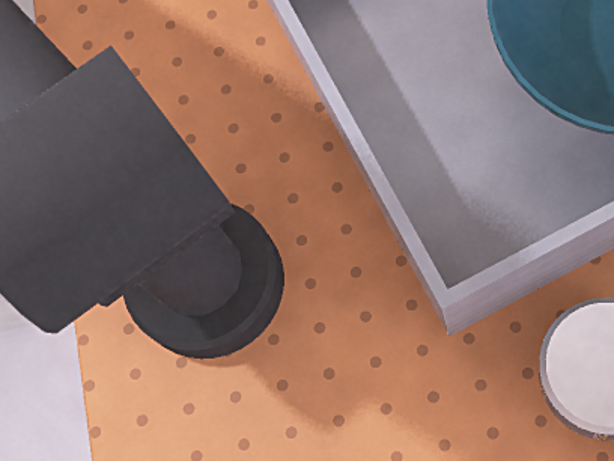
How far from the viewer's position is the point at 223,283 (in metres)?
0.711

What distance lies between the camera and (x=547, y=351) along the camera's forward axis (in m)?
0.685

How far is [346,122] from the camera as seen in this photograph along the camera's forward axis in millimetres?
713

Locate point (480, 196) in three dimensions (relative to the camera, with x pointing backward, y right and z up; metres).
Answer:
(-0.757, 0.118, 0.023)

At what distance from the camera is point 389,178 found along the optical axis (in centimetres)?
77.3

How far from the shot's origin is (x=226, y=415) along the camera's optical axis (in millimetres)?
746

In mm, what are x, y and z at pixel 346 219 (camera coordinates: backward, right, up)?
(-773, 27, 8)

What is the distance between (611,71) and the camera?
0.732 meters

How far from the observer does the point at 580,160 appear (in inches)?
29.61

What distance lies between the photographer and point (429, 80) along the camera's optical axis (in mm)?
791

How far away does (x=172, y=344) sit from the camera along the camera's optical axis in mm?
733
